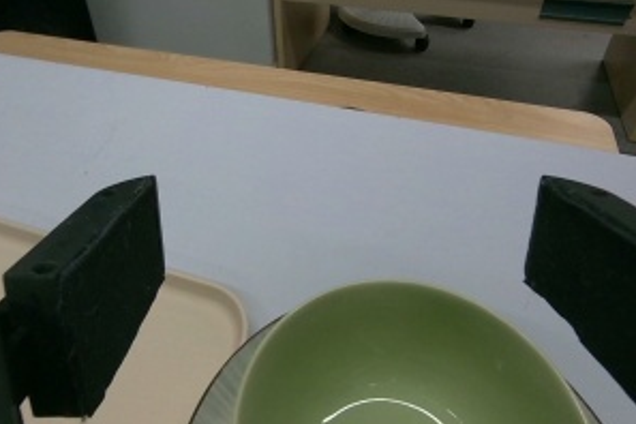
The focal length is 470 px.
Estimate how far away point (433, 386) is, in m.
0.208
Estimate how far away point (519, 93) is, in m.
1.547
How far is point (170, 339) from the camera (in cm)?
25.7
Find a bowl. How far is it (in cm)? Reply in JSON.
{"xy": [388, 356], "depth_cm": 21.1}
